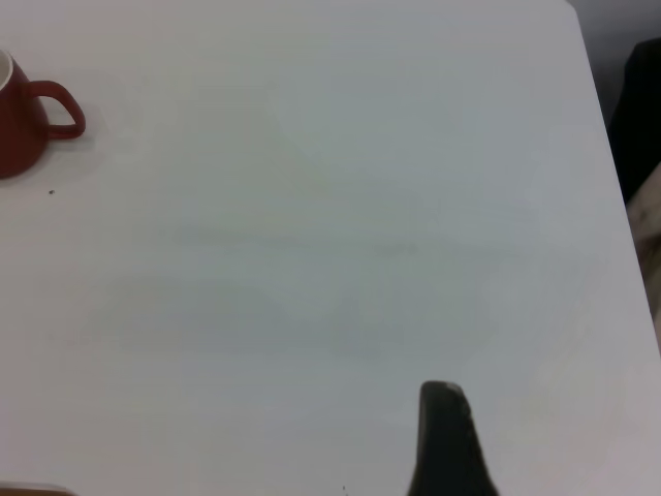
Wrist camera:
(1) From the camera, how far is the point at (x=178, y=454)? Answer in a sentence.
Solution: It's 16.3 inches away.
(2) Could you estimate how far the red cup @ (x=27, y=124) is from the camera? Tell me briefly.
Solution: 19.1 inches from the camera.
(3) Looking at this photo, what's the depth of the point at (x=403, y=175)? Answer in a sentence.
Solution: It's roughly 21.4 inches from the lens.
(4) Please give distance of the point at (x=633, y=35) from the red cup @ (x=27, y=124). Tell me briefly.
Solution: Looks like 28.6 inches.
